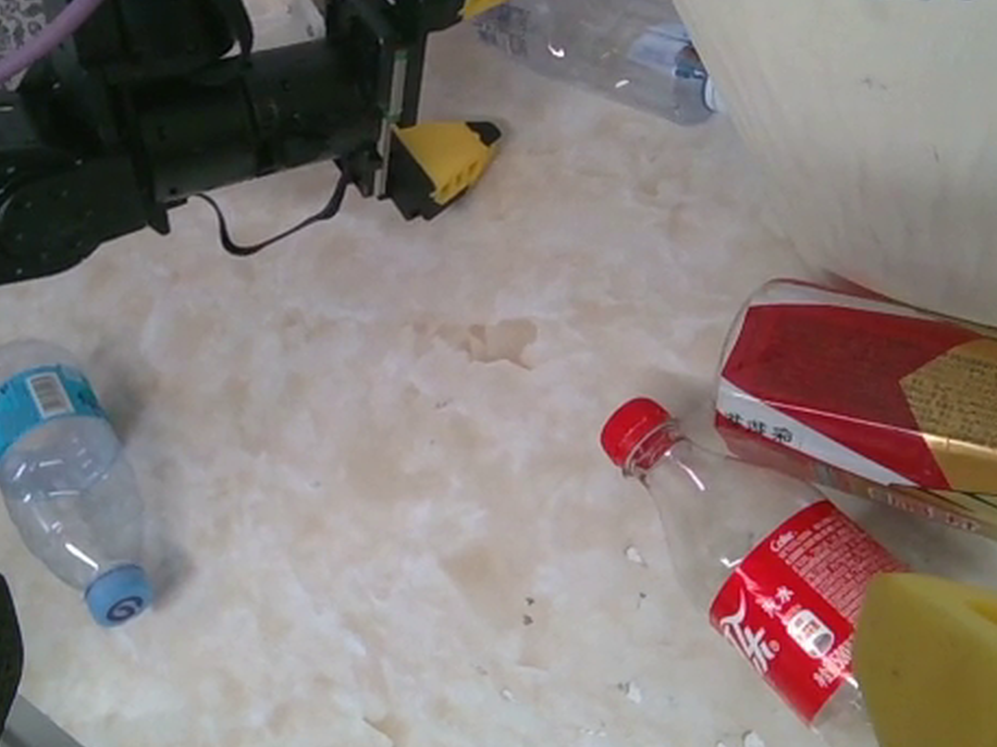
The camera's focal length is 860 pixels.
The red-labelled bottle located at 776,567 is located 23 centimetres from the end effector's fingertips.
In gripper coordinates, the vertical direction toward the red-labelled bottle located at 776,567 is down.
